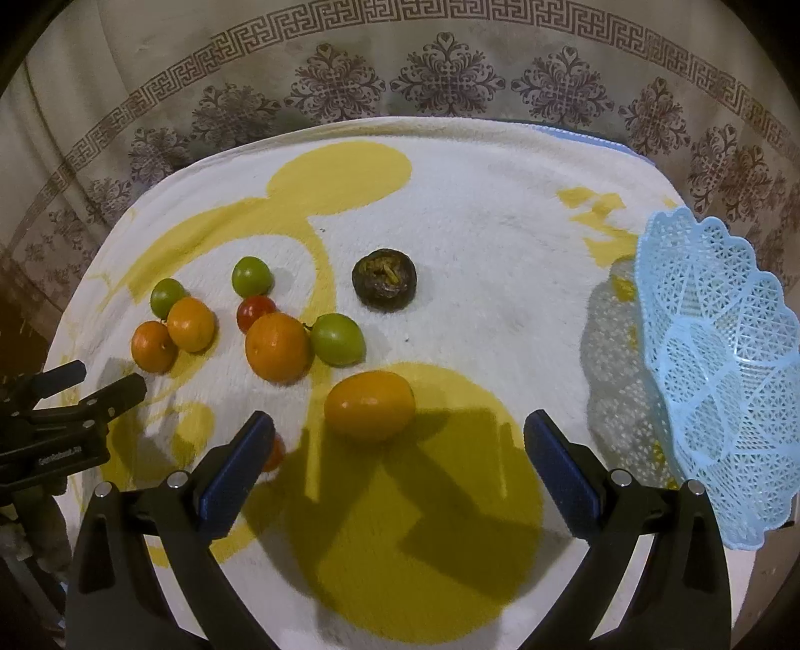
Input: How wide should I open the fingers to get around the oval orange?
Options: 9.6 centimeters | 4.4 centimeters
Output: 4.4 centimeters
Input: Where along the depth axis is the patterned curtain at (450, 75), counting from the camera?
Options: 28.3 centimeters | 47.8 centimeters
Output: 28.3 centimeters
Input: What depth would a depth sensor at the camera report for the oval orange?
Options: 13.3 centimeters | 5.2 centimeters | 3.3 centimeters | 8.4 centimeters
Output: 13.3 centimeters
